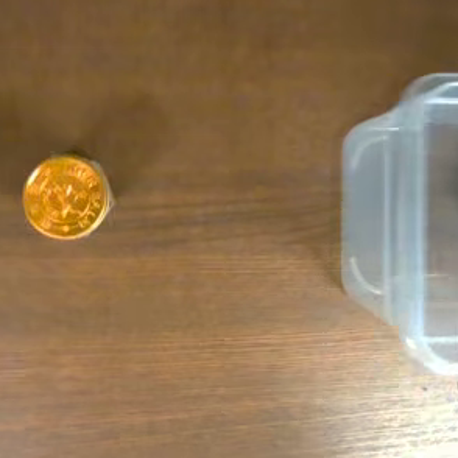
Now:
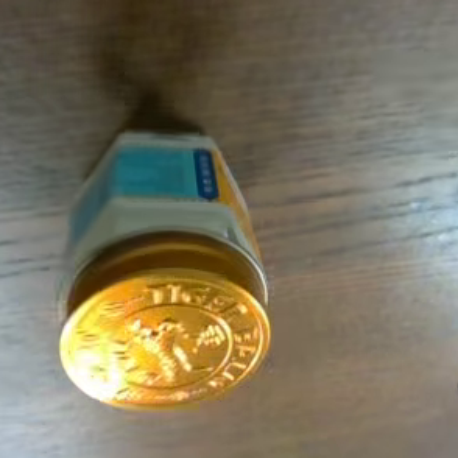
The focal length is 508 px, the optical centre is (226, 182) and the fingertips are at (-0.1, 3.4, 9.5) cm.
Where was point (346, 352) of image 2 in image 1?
[175, 326]
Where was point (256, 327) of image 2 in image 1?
[99, 188]
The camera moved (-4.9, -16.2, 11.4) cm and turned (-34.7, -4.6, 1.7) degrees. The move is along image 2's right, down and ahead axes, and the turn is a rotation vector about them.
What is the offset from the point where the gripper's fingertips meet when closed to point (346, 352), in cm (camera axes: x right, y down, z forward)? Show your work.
Match in image 1: (175, 326)
Lens distortion: small
Corrected for the turn = (175, 326) rotated by (34.7, 4.6, -1.7) degrees = (216, 9)
Parallax in y = 9 - 352 = -343 px
Pixels from centre = 9 - 182 = -173 px
Depth = (focal length × move down - pixels from centre × move ahead) / parallax = (508 × (-16.2) - (-173) × 11.4) / (-343) = (-8229.6 - (-1972.2)) / (-343) = -6257.4 / (-343) = 18.2 cm
Right of the camera = (x - centre x) × depth / focal length = (346 - 226) × 18.2 / 508 = 4.3 cm
Down from the camera = (y - centre y) × depth / focal length = (352 - 182) × 18.2 / 508 = 6.1 cm
From the fingertips = (right, down, depth) - fingertips = (4.3, 6.1, 18.2) - (-0.1, 3.4, 9.5) = (4.4, 2.7, 8.7) cm
Would closing now pinch that exact spot? no
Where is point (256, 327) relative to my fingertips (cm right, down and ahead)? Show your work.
Match in image 1: (99, 188)
Lens distortion: small
Corrected for the turn = (99, 188) rotated by (34.7, 4.6, -1.7) degrees = (117, -153)
Parallax in y = -153 - 327 = -480 px
Pixels from centre = -153 - 182 = -335 px
Depth = (focal length × move down - pixels from centre × move ahead) / parallax = (508 × (-16.2) - (-335) × 11.4) / (-480) = (-8229.6 - (-3819)) / (-480) = -4410.6 / (-480) = 9.2 cm
Right of the camera = (x - centre x) × depth / focal length = (256 - 226) × 9.2 / 508 = 0.5 cm
Down from the camera = (y - centre y) × depth / focal length = (327 - 182) × 9.2 / 508 = 2.6 cm
From the fingertips = (right, down, depth) - fingertips = (0.5, 2.6, 9.2) - (-0.1, 3.4, 9.5) = (0.6, -0.8, -0.3) cm
Would closing now pinch that exact spot? yes
